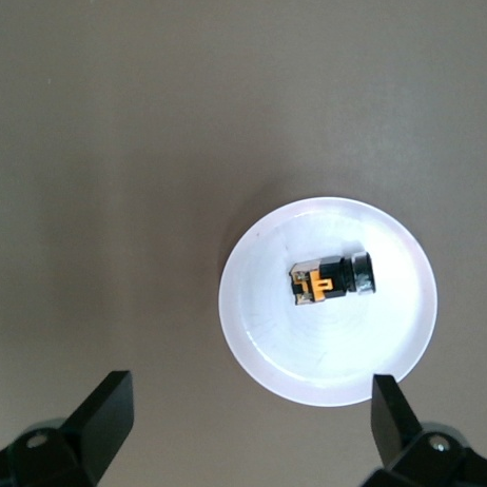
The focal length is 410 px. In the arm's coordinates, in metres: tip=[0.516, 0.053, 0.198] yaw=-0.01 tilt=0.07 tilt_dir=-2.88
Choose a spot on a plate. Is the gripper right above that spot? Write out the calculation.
Plate: at (316, 354)
Where the gripper would land: (283, 272)
Gap right in the picture ≈ 0.029 m
Gap up in the picture ≈ -0.076 m
Picture right, in the arm's axes = (cos(yaw), sin(yaw)) = (cos(-0.01), sin(-0.01)) = (1.000, -0.010)
Picture up, in the arm's axes = (-sin(yaw), cos(yaw)) = (0.010, 1.000)
Move = gap right × picture right + gap up × picture up = 0.029 × (1.000, -0.010) + (-0.076) × (0.010, 1.000) = (0.028, -0.076) m
Goal = tip + move = (0.516, 0.053) + (0.028, -0.076) = (0.544, -0.023) m
Distance to move = √(0.028² + (-0.076)²) = 0.081 m
Lined up (within 0.02 m)? 0.081 ≥ 0.02, so no
